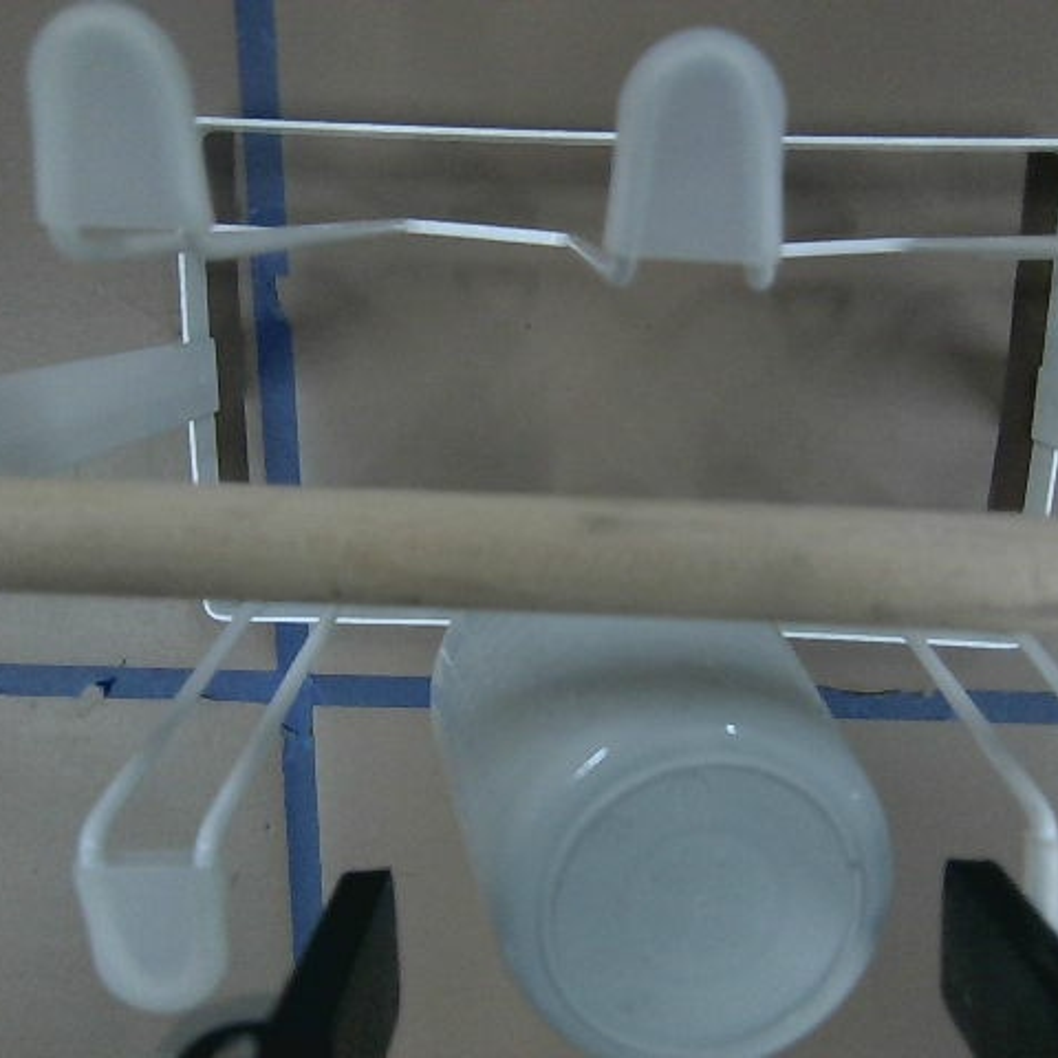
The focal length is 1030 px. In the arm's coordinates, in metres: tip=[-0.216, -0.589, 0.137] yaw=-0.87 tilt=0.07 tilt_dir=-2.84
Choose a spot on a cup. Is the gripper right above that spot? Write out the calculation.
Cup: at (660, 871)
Going straight down, the gripper lands at: (663, 898)
Gap right in the image ≈ -0.001 m
Gap up in the image ≈ 0.015 m
Image right, in the arm's axes = (cos(yaw), sin(yaw)) = (cos(-0.87), sin(-0.87)) = (0.645, -0.764)
Image up, in the arm's axes = (-sin(yaw), cos(yaw)) = (0.764, 0.645)
Move = gap right × image right + gap up × image up = -0.001 × (0.645, -0.764) + 0.015 × (0.764, 0.645) = (0.011, 0.010) m
Target = tip + move = (-0.216, -0.589) + (0.011, 0.010) = (-0.205, -0.579) m
Distance to move = √(0.011² + 0.010²) = 0.015 m
Lined up (within 0.02 m)? 0.015 < 0.02, so yes
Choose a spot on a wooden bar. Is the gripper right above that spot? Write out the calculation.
Wooden bar: at (538, 552)
Going straight down, the gripper lands at: (663, 898)
Gap right in the image ≈ -0.014 m
Gap up in the image ≈ 0.063 m
Image right, in the arm's axes = (cos(yaw), sin(yaw)) = (cos(-0.87), sin(-0.87)) = (0.645, -0.764)
Image up, in the arm's axes = (-sin(yaw), cos(yaw)) = (0.764, 0.645)
Move = gap right × image right + gap up × image up = -0.014 × (0.645, -0.764) + 0.063 × (0.764, 0.645) = (0.039, 0.051) m
Target = tip + move = (-0.216, -0.589) + (0.039, 0.051) = (-0.177, -0.538) m
Distance to move = √(0.039² + 0.051²) = 0.064 m
Lined up (within 0.02 m)? 0.064 ≥ 0.02, so no
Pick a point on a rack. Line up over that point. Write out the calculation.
Rack: at (697, 133)
Going straight down, the gripper lands at: (663, 898)
Gap right in the image ≈ 0.004 m
Gap up in the image ≈ 0.108 m
Image right, in the arm's axes = (cos(yaw), sin(yaw)) = (cos(-0.87), sin(-0.87)) = (0.645, -0.764)
Image up, in the arm's axes = (-sin(yaw), cos(yaw)) = (0.764, 0.645)
Move = gap right × image right + gap up × image up = 0.004 × (0.645, -0.764) + 0.108 × (0.764, 0.645) = (0.085, 0.067) m
Target = tip + move = (-0.216, -0.589) + (0.085, 0.067) = (-0.131, -0.522) m
Distance to move = √(0.085² + 0.067²) = 0.108 m
Already lined up (within 0.02 m)? 0.108 ≥ 0.02, so no
